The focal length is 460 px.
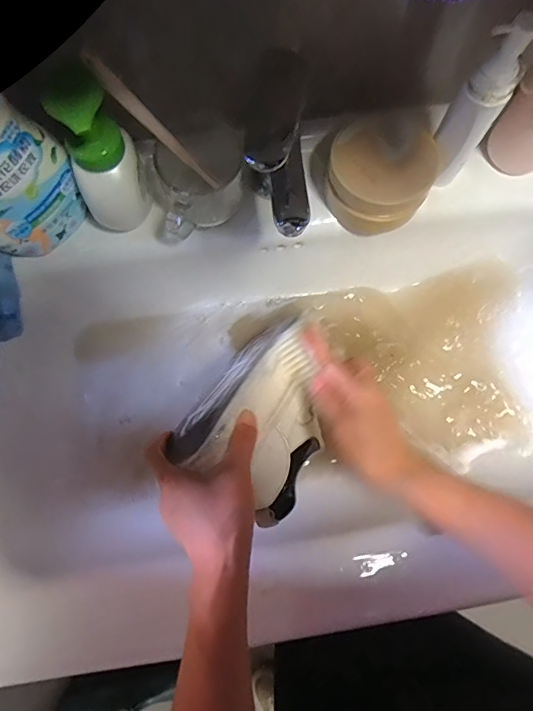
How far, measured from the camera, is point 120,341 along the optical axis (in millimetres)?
544

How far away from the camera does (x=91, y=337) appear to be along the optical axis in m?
0.533

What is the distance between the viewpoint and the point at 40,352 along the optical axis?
506 mm

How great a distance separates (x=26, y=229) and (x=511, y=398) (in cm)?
56.1

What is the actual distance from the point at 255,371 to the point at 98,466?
22.7 cm

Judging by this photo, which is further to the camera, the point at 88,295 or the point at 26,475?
the point at 88,295

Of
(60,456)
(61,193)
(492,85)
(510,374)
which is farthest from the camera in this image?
(510,374)

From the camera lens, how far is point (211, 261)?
22.00 inches

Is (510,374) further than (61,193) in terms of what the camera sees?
Yes

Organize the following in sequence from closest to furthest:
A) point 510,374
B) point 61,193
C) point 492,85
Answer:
point 492,85
point 61,193
point 510,374

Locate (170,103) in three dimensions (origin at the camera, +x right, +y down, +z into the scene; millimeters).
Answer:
(-109, -284, 518)

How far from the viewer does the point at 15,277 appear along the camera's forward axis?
0.469m

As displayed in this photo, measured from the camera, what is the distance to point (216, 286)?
1.860ft

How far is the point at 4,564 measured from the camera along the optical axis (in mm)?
426

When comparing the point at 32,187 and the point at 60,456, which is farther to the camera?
the point at 60,456

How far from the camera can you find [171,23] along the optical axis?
1.535ft

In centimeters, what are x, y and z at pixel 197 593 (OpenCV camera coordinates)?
(-4.8, 16.5, 31.9)

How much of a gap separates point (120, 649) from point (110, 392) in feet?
0.849

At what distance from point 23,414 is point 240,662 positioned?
0.330 m

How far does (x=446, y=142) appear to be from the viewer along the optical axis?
0.445m

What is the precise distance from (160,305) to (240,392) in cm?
21.0

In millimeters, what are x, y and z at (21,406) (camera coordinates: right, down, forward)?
(-258, 54, 484)

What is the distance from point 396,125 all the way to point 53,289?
403 mm
